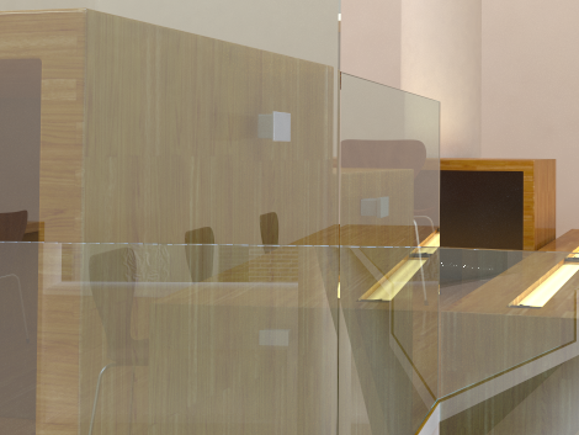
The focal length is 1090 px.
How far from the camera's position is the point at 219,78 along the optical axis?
1212 mm

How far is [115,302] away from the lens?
973 mm

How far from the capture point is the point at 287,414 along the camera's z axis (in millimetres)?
1513

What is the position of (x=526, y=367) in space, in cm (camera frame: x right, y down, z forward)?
(59, 37, 273)

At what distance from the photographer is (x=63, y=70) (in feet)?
2.84

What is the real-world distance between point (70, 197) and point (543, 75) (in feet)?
21.3

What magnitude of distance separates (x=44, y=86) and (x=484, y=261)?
2051 mm

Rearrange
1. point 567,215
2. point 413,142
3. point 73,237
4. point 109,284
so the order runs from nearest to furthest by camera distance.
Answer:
1. point 73,237
2. point 109,284
3. point 413,142
4. point 567,215

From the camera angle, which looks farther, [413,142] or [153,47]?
[413,142]

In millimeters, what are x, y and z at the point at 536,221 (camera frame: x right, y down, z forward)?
(1065, 17, 4677)

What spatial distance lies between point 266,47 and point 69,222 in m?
0.56

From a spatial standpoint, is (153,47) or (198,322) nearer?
(153,47)

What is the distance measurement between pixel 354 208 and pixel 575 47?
5.49 metres

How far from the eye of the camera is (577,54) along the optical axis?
6.96 m

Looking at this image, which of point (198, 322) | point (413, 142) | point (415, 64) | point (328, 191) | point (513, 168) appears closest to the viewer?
point (198, 322)

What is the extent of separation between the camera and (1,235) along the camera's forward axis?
79cm

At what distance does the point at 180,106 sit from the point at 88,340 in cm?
28

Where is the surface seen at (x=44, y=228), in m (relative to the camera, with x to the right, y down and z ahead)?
(-0.18, 0.01, 0.85)

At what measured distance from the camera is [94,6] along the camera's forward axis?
0.91 meters

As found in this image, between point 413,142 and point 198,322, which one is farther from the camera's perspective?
point 413,142

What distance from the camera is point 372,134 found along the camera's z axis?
2.01m

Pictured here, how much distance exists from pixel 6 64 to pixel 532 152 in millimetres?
6578

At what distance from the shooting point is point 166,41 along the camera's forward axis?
1063 millimetres
